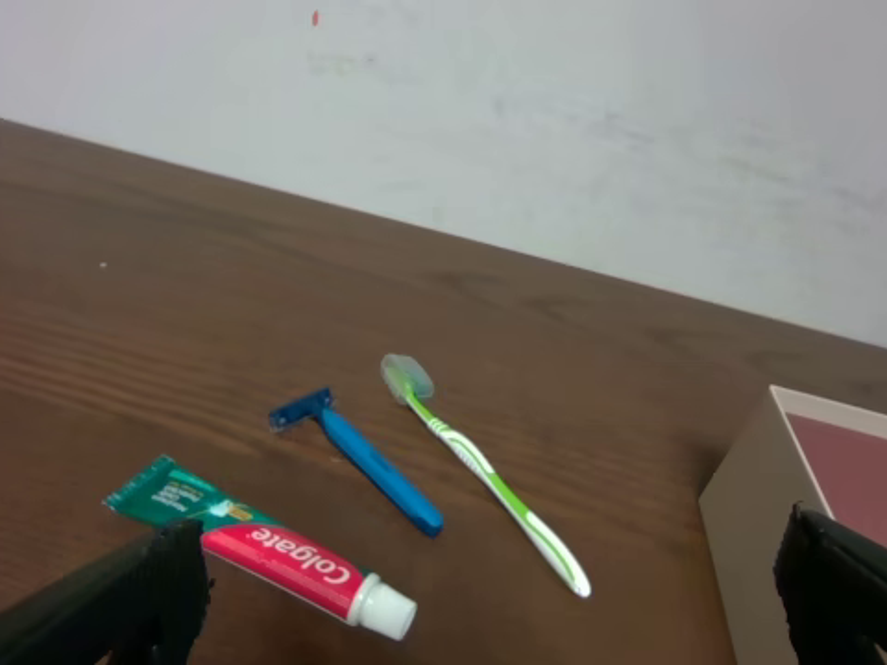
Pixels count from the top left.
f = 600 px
the blue razor near (357,464) lateral offset from jaws: 6.6cm to the left
the green toothbrush near (486,479) lateral offset from jaws: 0.3cm to the right
the toothpaste near (265,547) lateral offset from jaws: 9.2cm to the left
the toothpaste near (265,547) observed depth: 25.6cm
the blue razor near (357,464) axial distance ahead of gripper: 18.7cm
end effector to the green toothbrush near (486,479) axial: 19.4cm
